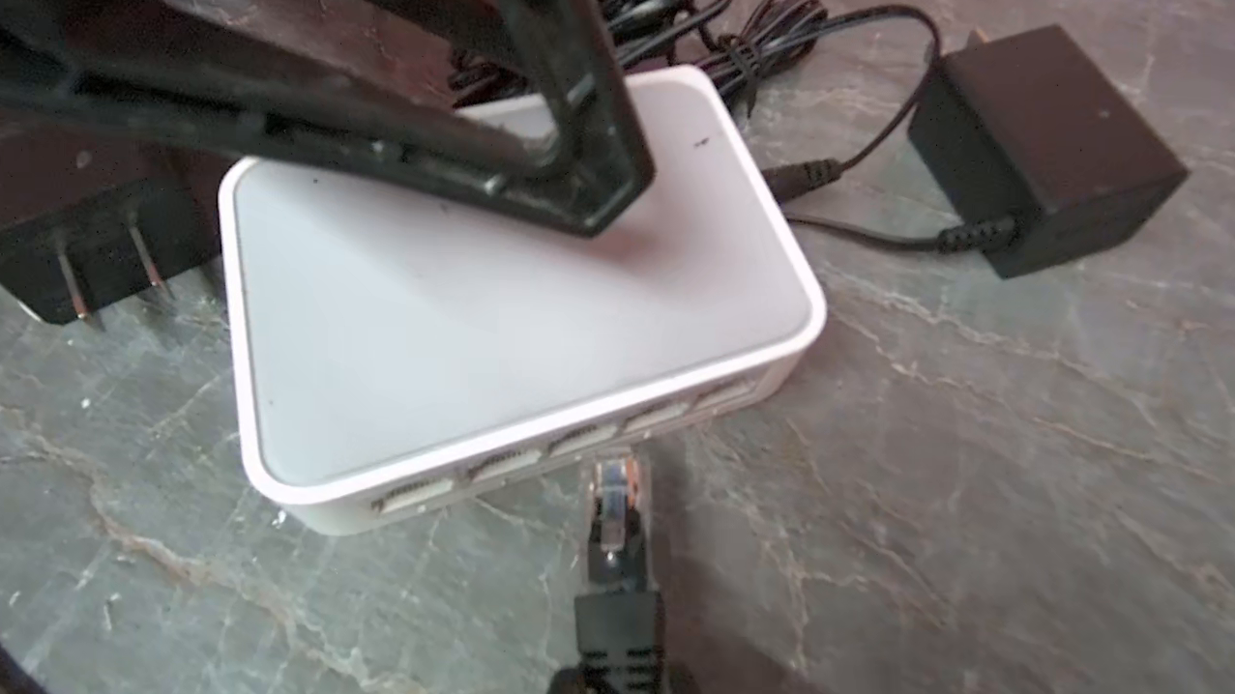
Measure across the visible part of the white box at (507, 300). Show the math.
Physical size ≈ 10.2 cm
Opposite edges: (234, 360), (793, 239)
Apparent size = √((793 − 234)² + (360 − 239)²) = 572 px
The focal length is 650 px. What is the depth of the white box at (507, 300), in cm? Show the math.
Distance = focal length × physical size / apparent size = 650 × 10.2 / 572 = 11.6 cm
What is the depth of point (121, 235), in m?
0.130
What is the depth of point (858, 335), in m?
0.148
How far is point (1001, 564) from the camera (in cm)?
12.4
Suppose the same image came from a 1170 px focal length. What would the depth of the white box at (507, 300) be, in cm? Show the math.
Distance = focal length × physical size / apparent size = 1170 × 10.2 / 572 = 20.9 cm
